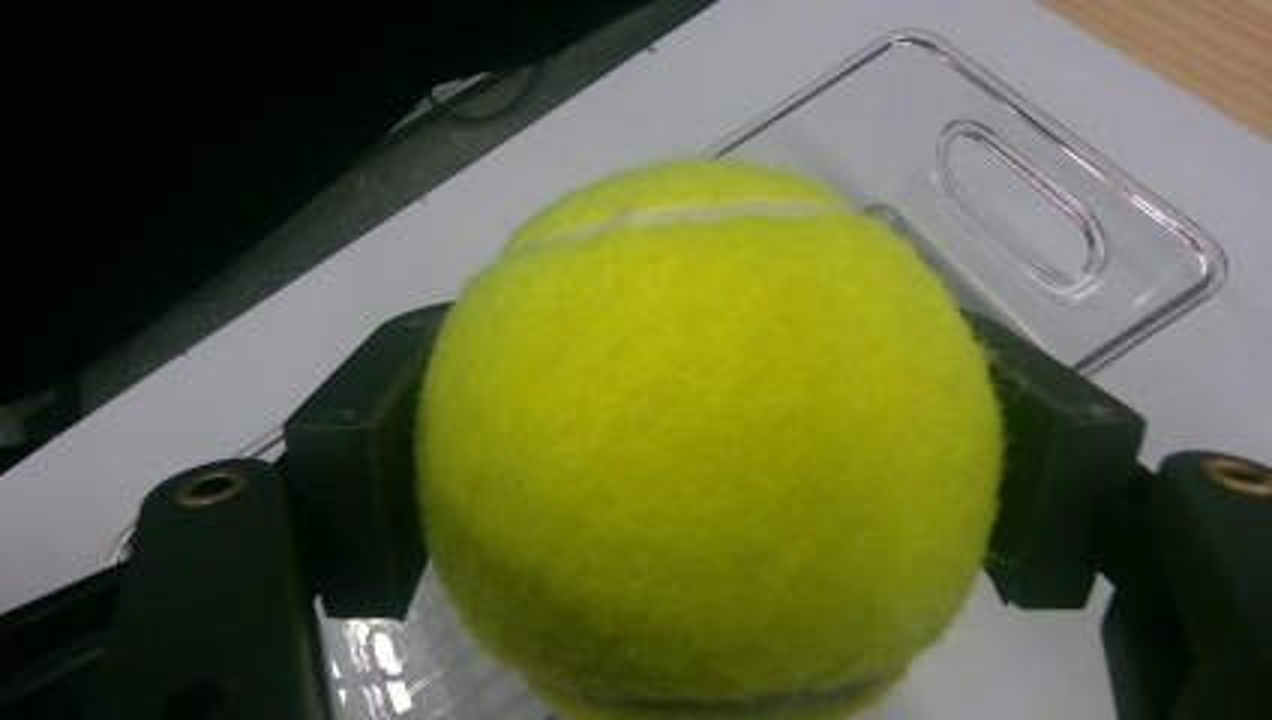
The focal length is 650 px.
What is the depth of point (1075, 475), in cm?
7.4
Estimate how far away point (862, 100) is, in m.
0.256
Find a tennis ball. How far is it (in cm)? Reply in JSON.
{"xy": [709, 439], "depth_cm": 6.3}
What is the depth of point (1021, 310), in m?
0.212
